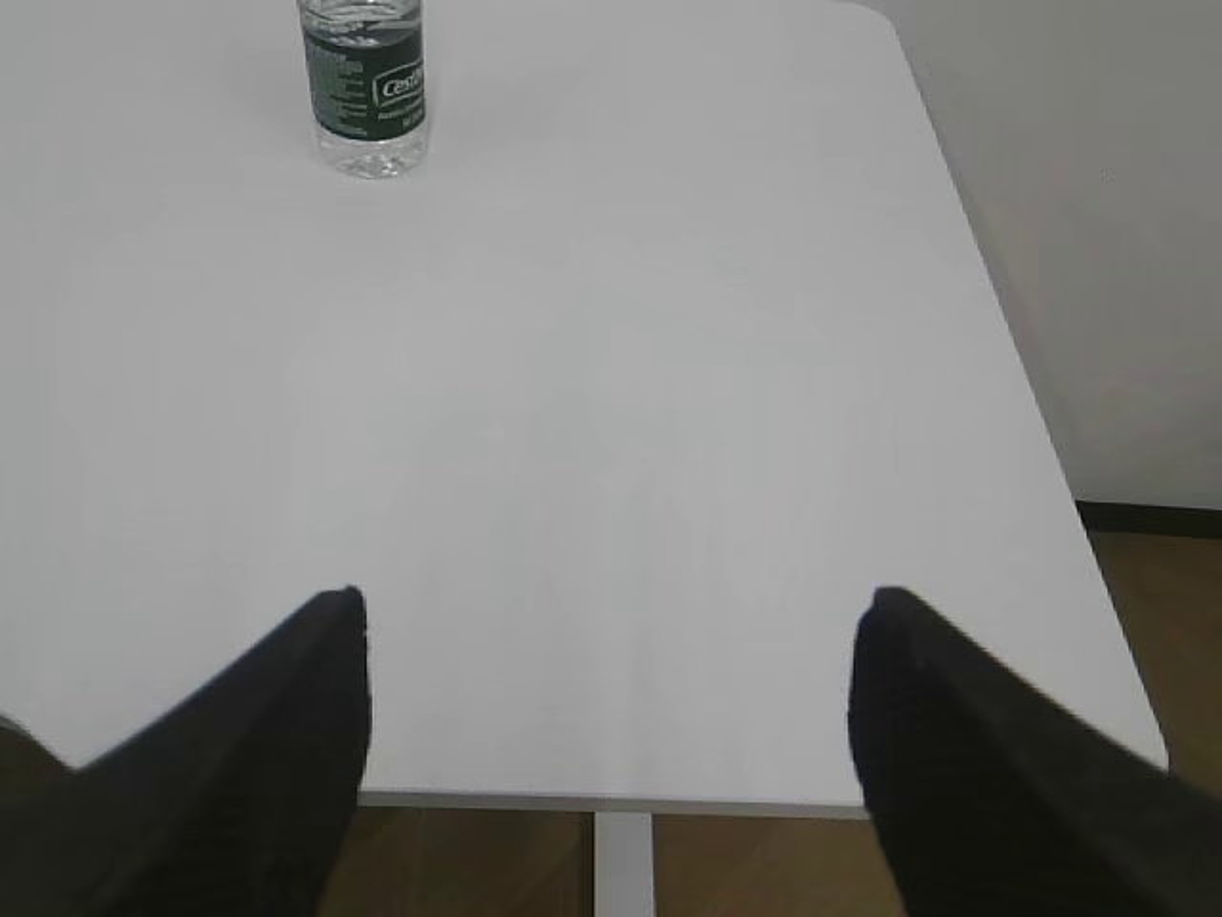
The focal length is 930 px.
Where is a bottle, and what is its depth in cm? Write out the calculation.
Location: (363, 42)
Endpoints: (311, 91), (422, 84)
Size in the image = √((422 - 311)² + (91 - 84)²) = 111 px
Actual size ≈ 5.6 cm
Distance = focal length × actual size / size in the image = 930 × 5.6 / 111 = 46.9 cm
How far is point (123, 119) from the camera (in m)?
0.514
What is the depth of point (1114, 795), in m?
0.074
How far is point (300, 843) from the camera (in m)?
0.095
